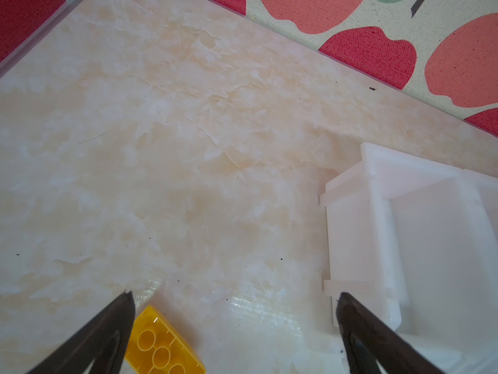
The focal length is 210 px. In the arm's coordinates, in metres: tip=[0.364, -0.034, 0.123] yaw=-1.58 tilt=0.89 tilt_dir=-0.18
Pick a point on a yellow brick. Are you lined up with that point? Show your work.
Yellow brick: at (163, 347)
Going straight down, the gripper lands at: (207, 292)
Error right in the picture ≈ -0.034 m
Error up in the picture ≈ -0.034 m
Picture right, in the arm's axes = (cos(yaw), sin(yaw)) = (cos(-1.58), sin(-1.58)) = (-0.009, -1.000)
Picture up, in the arm's axes = (-sin(yaw), cos(yaw)) = (1.000, -0.009)
Move = error right × picture right + error up × picture up = -0.034 × (-0.009, -1.000) + (-0.034) × (1.000, -0.009) = (-0.034, 0.034) m
New position = tip + move = (0.364, -0.034) + (-0.034, 0.034) = (0.330, 0.000) m
Distance to move = √((-0.034)² + 0.034²) = 0.048 m
Lined up (within 0.02 m)? 0.048 ≥ 0.02, so no
